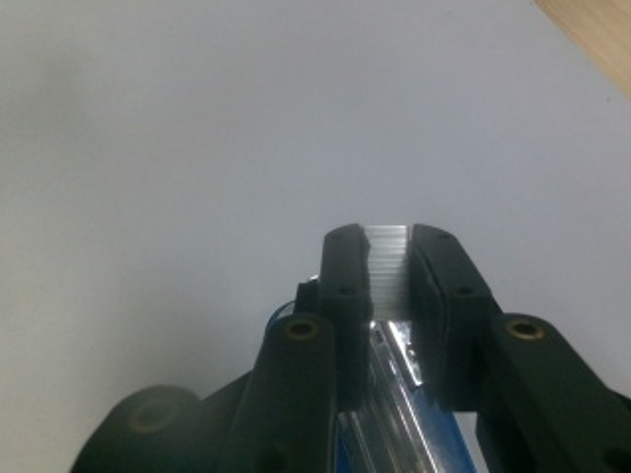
How far away does the surface at column 380, row 90 sit from the point where this was shot (centimetres)? Round it. Format: JSON
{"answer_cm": 24}
The surface at column 149, row 260 — depth (centimetres)? Round it. Format: JSON
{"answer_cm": 20}
Which is further into the scene, the surface at column 594, row 398 or the surface at column 48, row 278? Format: JSON
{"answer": "surface at column 48, row 278"}
What distance separates the surface at column 616, row 228 from the camera (centimetres)? Round it. Format: JSON
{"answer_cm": 19}
the depth at the surface at column 82, row 222 (centimetres)? Round it. Format: JSON
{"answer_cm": 21}
How much distance separates the camera from the surface at column 424, row 113 (centimetres)? Round it. Format: JSON
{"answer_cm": 23}
What distance is there between the surface at column 380, row 90 and the surface at column 424, row 113 (centimetres)? Round it. Format: JSON
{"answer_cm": 3}
